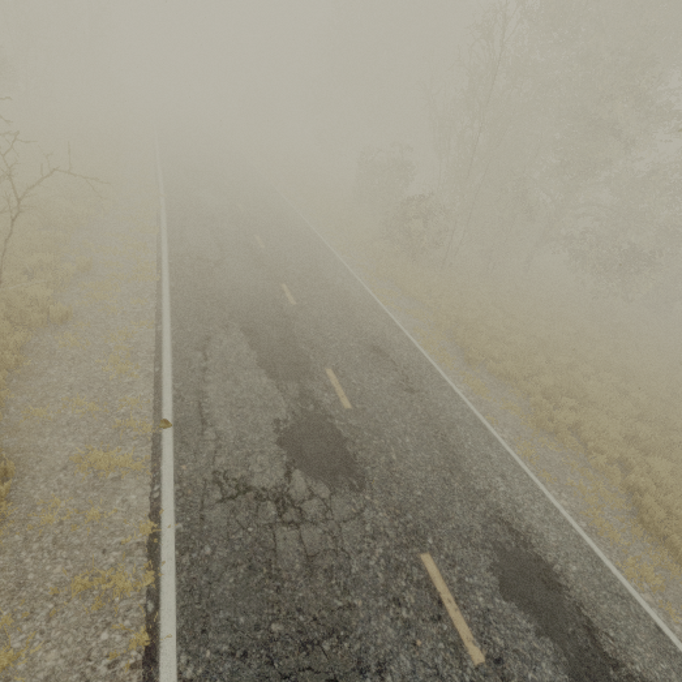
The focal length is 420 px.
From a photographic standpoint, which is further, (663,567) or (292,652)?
(663,567)

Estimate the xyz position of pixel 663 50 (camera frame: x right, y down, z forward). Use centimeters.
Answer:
(1487, -1339, 1954)

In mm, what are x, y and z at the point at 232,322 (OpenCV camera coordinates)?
(-2857, -471, 11103)

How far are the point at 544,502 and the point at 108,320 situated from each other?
1056 centimetres

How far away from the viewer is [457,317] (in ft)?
52.8

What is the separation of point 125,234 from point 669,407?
19.6 m

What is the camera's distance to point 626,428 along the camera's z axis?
1174 centimetres

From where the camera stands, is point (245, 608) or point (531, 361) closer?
point (245, 608)

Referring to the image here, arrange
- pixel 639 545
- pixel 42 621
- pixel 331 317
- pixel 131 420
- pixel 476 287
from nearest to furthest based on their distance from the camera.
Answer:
1. pixel 42 621
2. pixel 131 420
3. pixel 639 545
4. pixel 331 317
5. pixel 476 287

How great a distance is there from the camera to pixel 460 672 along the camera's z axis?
498 centimetres

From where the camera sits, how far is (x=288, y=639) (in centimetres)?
487

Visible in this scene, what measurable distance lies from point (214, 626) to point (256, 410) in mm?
4005

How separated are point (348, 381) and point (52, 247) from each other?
9.03 m

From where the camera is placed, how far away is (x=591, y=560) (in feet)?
23.7

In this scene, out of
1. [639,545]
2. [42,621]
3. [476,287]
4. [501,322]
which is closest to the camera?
[42,621]

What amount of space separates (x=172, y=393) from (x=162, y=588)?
390cm

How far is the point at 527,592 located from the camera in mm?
6212

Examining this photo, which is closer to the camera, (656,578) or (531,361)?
(656,578)
